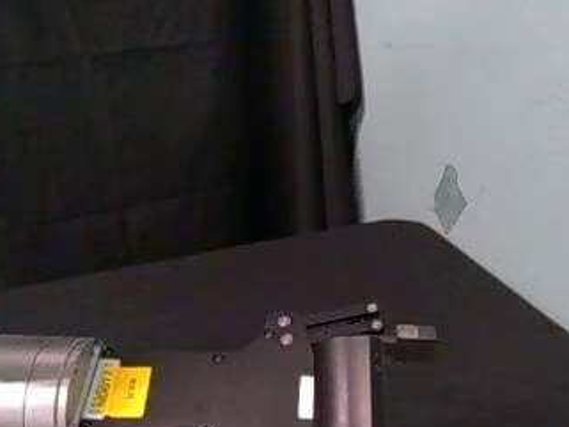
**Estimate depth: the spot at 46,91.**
roughly 805 mm

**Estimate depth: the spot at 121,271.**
roughly 677 mm

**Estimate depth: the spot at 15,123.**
roughly 800 mm

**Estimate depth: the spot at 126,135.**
roughly 859 mm

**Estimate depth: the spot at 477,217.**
roughly 657 mm

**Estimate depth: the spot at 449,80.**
roughly 670 mm

